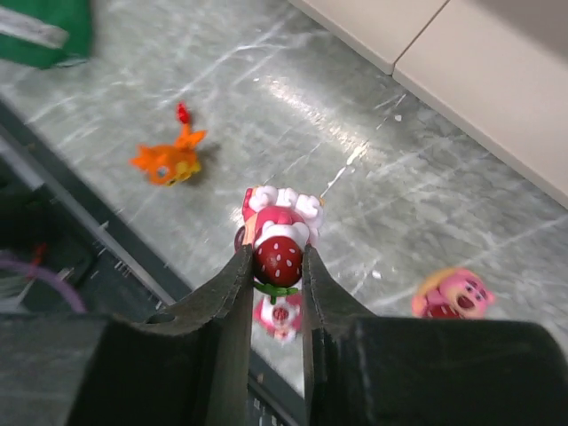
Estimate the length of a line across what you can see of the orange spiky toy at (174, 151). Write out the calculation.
Physical span ~ 6.1 cm
Opposite edges: (149, 179), (193, 132)
Span in pixels = sqrt((193 - 149)**2 + (179 - 132)**2) = 64 px
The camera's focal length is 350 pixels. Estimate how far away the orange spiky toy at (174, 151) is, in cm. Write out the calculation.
Distance from the camera = focal length * physical span / span in pixels = 350 * 6.1 / 64 = 33.4 cm
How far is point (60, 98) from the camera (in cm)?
40.3
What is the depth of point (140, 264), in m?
0.375
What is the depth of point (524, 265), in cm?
28.7
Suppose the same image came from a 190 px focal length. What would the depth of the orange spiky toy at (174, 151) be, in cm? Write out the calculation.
Distance from the camera = focal length * physical span / span in pixels = 190 * 6.1 / 64 = 18.1 cm
